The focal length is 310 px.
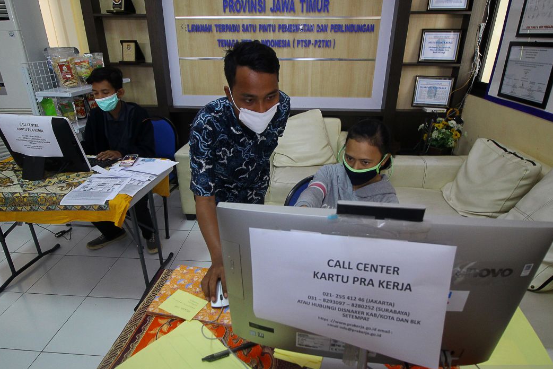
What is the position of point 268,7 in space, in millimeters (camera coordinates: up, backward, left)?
(1673, -2867, 77)

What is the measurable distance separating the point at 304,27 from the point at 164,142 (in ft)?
5.57

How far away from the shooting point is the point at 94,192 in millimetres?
1616

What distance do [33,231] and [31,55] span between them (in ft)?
5.16

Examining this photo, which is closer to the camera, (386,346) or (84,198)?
(386,346)

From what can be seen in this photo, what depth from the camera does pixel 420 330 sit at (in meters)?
0.50

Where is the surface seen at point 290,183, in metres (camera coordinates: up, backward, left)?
(0.01, -2.55, -0.11)

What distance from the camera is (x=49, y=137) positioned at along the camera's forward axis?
164 cm

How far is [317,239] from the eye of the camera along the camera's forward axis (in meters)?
0.50

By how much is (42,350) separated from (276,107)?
1.81 meters

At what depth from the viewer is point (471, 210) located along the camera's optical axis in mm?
2162

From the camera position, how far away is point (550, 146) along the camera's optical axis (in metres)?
2.00

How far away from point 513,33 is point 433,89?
700 mm

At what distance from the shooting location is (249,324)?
2.22 feet

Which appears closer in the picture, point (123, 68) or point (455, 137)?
point (455, 137)

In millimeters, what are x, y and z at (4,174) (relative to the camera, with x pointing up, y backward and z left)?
(60, -1814, 1641)

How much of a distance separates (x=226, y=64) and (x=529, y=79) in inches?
88.3

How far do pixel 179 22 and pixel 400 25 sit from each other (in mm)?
2051

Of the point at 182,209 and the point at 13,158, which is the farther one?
the point at 182,209

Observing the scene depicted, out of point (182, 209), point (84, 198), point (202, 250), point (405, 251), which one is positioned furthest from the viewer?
point (182, 209)

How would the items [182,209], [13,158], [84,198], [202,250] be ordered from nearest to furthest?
[84,198], [13,158], [202,250], [182,209]

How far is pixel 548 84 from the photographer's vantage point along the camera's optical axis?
2.01 meters

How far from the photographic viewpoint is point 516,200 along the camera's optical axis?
6.48 ft
